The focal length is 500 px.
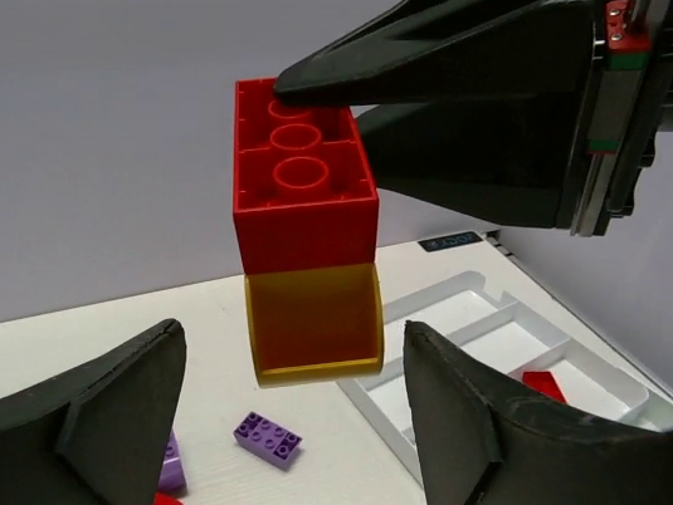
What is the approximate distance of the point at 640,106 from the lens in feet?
0.39

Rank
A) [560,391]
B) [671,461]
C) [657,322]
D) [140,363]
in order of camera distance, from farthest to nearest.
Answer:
[657,322], [560,391], [140,363], [671,461]

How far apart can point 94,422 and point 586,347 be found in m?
0.61

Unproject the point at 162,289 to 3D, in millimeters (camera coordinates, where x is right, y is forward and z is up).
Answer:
(-247, 688, -53)

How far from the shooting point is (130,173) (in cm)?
58.4

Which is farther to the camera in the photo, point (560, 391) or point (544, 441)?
point (560, 391)

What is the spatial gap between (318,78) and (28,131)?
0.51 metres

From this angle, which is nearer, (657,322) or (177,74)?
(177,74)

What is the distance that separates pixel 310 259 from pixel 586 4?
0.257 ft

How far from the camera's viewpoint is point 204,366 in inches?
22.74

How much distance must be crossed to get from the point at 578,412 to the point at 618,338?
710 millimetres

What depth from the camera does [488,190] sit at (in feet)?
0.49

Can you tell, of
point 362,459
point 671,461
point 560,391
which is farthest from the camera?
point 560,391

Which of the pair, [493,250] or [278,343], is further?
[493,250]

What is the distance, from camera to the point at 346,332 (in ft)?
0.40

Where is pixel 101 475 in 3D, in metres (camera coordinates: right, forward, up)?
(-0.043, 0.087, -0.041)

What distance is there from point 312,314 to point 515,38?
0.08m

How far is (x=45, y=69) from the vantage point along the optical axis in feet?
1.62

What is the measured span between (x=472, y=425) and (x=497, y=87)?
3.22 inches

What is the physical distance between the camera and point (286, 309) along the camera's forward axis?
0.393 feet

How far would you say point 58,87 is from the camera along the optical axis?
1.662ft

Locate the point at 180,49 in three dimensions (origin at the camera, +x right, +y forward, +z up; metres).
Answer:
(-0.169, 0.535, 0.220)

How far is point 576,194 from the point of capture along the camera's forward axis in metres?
0.14
